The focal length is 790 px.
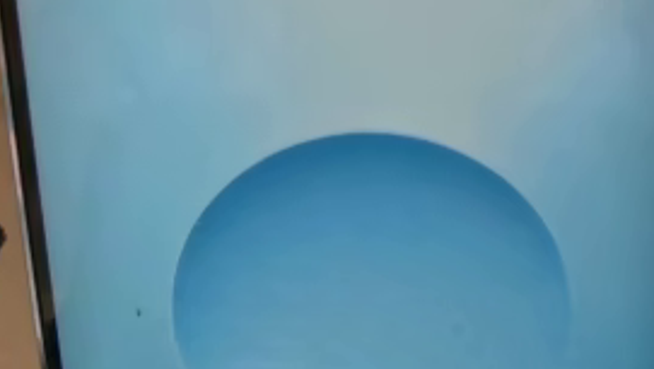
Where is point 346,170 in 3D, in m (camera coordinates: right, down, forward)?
(0.002, -0.001, 0.076)

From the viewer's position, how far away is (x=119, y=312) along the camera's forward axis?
0.08 metres

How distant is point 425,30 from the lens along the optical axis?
7.1 centimetres

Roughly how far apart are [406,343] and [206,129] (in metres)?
0.03

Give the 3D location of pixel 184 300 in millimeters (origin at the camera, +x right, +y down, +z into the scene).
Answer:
(-15, 12, 82)

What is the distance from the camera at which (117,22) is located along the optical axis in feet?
0.24

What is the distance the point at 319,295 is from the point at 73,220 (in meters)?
0.03

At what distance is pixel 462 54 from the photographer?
0.235 feet

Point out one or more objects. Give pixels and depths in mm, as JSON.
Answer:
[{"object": "phone", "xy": [375, 244], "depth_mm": 79}]

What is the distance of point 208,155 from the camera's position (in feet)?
0.25

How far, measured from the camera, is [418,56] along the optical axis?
0.236 ft

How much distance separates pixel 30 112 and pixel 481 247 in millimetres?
46

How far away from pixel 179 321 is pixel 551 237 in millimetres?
39

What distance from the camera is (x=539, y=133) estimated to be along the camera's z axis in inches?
2.90

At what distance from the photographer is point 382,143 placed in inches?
2.95
